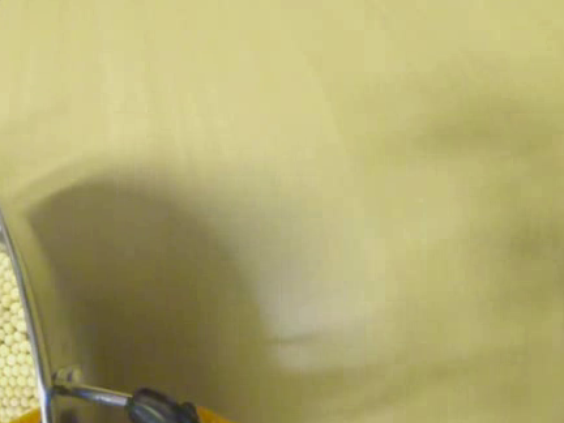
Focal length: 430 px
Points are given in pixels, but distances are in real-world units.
Measured point to point, the spot at pixel (132, 362) and the spot at pixel (119, 62) are 23.3 centimetres apart.
As the crow flies, the spot at pixel (174, 107) to the spot at pixel (419, 294) is 18.5 centimetres.
Seen from the camera, the spot at pixel (174, 107) lies at a depth of 24.9 centimetres.
As the crow flies, the spot at pixel (195, 354) to the spot at pixel (109, 115) is 18.3 centimetres.
The distance from the camera to the spot at pixel (109, 115) exceeds that to the spot at pixel (132, 362) by 5.9 centimetres.
The range from the camera to the spot at pixel (195, 354) is 19.7 centimetres.
The front-to-back separation from the spot at pixel (162, 277) back to the spot at pixel (119, 62) is 6.0 centimetres.
The camera is separated from the spot at pixel (419, 294) by 19.1 centimetres.
